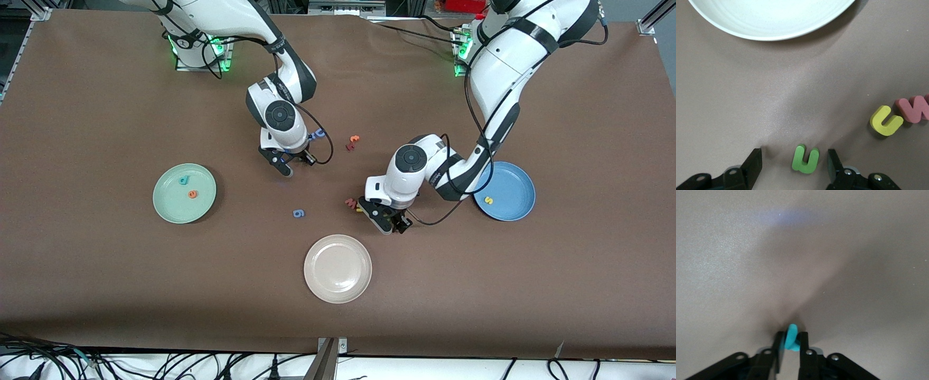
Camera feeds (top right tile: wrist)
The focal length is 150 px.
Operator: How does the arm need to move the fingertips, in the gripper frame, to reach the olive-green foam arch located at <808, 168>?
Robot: 0.6 in right, then 0.2 in down, then 0.8 in back.
